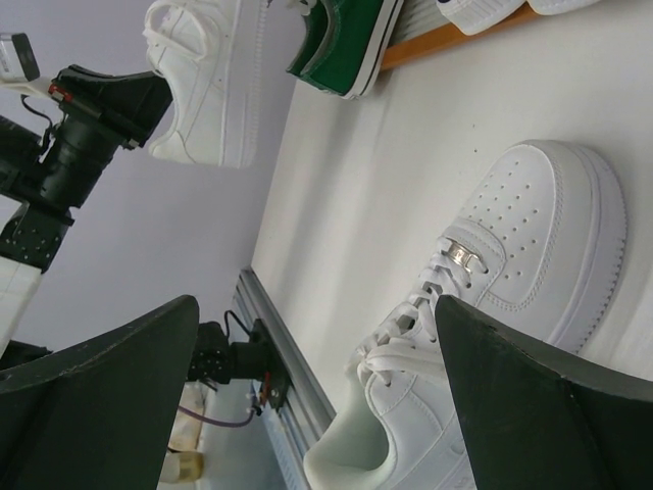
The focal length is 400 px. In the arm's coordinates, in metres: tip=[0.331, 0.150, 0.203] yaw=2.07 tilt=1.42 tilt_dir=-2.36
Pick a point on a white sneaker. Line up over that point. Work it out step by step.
White sneaker: at (532, 250)
Going straight down, the gripper lands at: (597, 341)
Gap right in the picture ≈ 0.003 m
Gap up in the picture ≈ 0.047 m
Picture right, in the arm's axes = (cos(yaw), sin(yaw)) = (cos(2.07), sin(2.07)) = (-0.479, 0.878)
Picture up, in the arm's axes = (-sin(yaw), cos(yaw)) = (-0.878, -0.479)
Move = gap right × picture right + gap up × picture up = 0.003 × (-0.479, 0.878) + 0.047 × (-0.878, -0.479) = (-0.043, -0.020) m
New position = tip + move = (0.331, 0.150) + (-0.043, -0.020) = (0.288, 0.130) m
Distance to move = √((-0.043)² + (-0.020)²) = 0.047 m
Lined up to begin with (within 0.02 m)? 0.047 ≥ 0.02, so no
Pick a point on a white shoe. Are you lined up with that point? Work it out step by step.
White shoe: at (472, 15)
Going straight down, the gripper lands at: (597, 341)
Gap right in the picture ≈ -0.001 m
Gap up in the picture ≈ 0.235 m
Picture right, in the arm's axes = (cos(yaw), sin(yaw)) = (cos(2.07), sin(2.07)) = (-0.479, 0.878)
Picture up, in the arm's axes = (-sin(yaw), cos(yaw)) = (-0.878, -0.479)
Move = gap right × picture right + gap up × picture up = -0.001 × (-0.479, 0.878) + 0.235 × (-0.878, -0.479) = (-0.206, -0.113) m
New position = tip + move = (0.331, 0.150) + (-0.206, -0.113) = (0.125, 0.037) m
Distance to move = √((-0.206)² + (-0.113)²) = 0.235 m
Lined up (within 0.02 m)? 0.235 ≥ 0.02, so no
